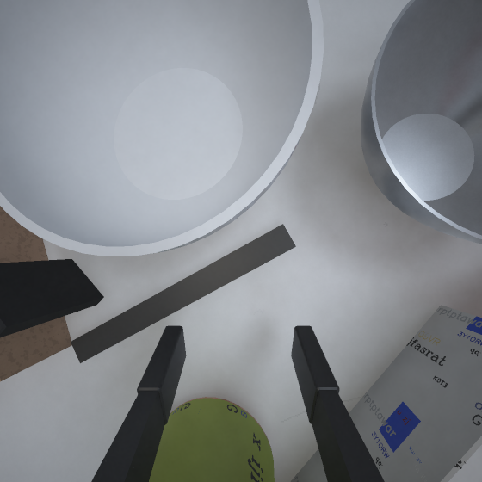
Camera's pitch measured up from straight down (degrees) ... 7
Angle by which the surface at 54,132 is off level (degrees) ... 53
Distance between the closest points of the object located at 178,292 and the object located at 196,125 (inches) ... 1.0
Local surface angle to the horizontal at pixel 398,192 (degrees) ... 80
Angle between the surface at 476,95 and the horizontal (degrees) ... 52
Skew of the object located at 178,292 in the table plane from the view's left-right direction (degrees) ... 29
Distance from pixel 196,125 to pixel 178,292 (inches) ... 4.4
